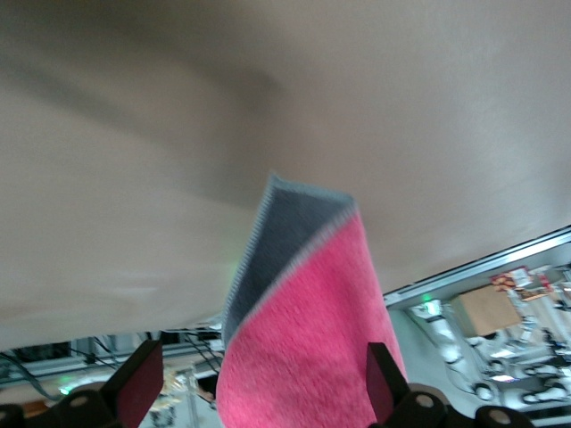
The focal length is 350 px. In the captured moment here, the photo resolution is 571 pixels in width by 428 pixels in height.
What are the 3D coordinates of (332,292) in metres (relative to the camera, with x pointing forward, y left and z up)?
(0.192, -0.024, -0.041)

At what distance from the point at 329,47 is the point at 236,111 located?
8.1 centimetres

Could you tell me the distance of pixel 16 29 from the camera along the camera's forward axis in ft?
0.559

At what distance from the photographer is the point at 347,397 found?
0.174 metres

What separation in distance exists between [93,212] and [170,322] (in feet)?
2.079

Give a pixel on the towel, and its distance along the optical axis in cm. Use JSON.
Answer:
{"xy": [308, 357], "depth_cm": 18.0}

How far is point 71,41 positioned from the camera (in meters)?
0.183

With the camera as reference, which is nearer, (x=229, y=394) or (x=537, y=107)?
(x=229, y=394)

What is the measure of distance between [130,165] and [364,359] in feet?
0.765

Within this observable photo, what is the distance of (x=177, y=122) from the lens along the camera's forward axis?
25.6 cm

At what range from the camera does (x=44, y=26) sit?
0.172 meters

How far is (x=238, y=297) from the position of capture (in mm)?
199

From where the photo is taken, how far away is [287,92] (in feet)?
0.849

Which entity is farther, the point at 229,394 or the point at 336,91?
the point at 336,91

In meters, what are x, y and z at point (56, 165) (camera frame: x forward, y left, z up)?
(0.262, 0.177, 0.040)

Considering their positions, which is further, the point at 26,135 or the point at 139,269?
the point at 139,269

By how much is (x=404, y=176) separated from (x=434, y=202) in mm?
156

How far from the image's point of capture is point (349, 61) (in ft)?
0.809
